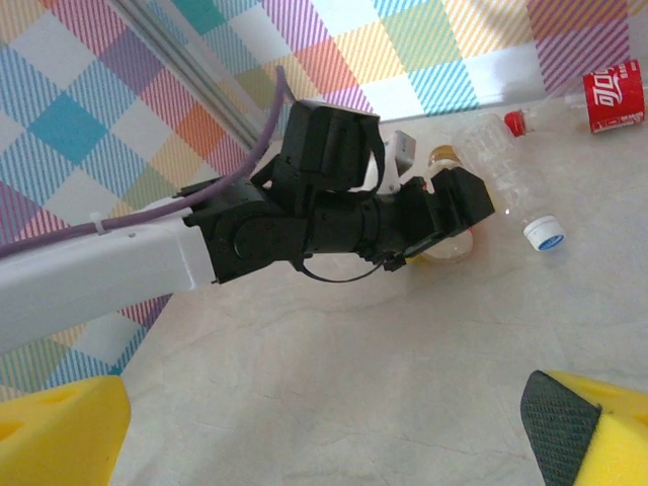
i wonder if the white cap near 545,233 is wider than 10 mm Answer: yep
Farther one, the bottle near 484,144 or the white cap near 545,233? Answer: bottle
